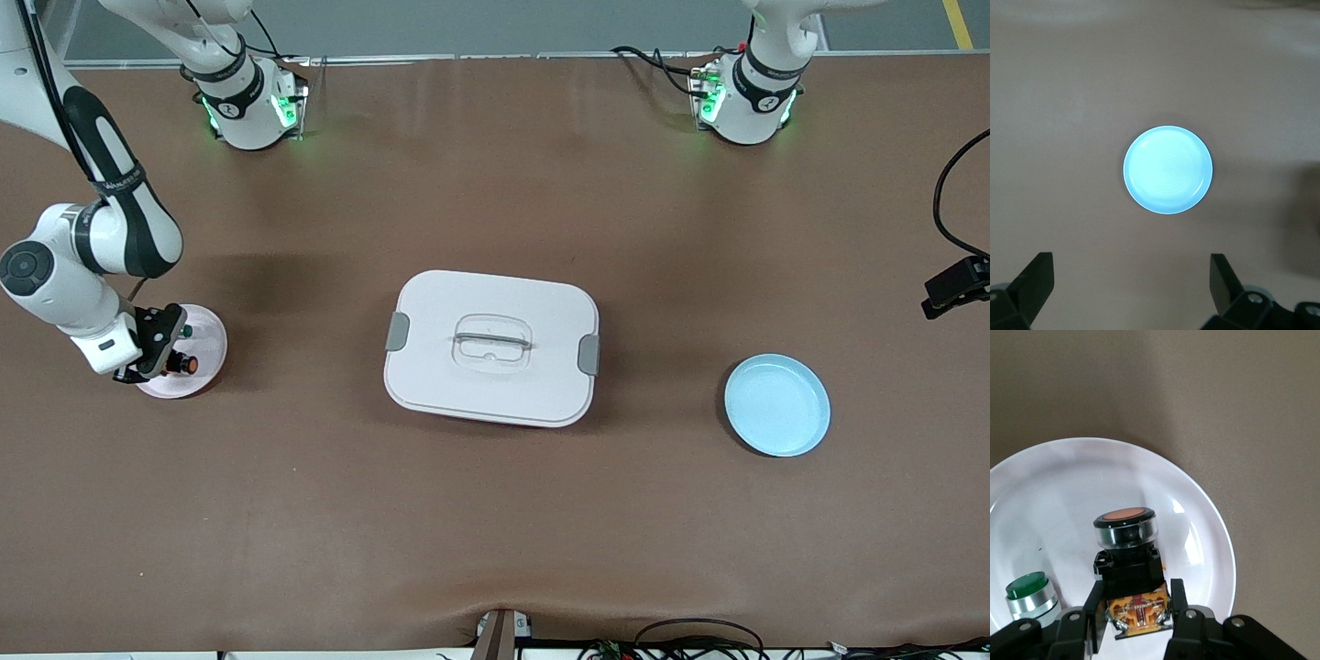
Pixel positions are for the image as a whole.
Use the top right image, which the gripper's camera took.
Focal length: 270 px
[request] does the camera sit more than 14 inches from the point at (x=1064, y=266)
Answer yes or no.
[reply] yes
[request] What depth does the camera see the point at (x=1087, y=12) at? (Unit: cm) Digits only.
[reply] 55
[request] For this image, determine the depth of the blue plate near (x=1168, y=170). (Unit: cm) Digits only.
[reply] 57
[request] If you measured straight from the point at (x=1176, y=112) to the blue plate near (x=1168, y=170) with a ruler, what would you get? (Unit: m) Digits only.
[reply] 0.13
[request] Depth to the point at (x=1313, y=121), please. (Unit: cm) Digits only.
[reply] 57
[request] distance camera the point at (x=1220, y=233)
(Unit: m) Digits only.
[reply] 0.59
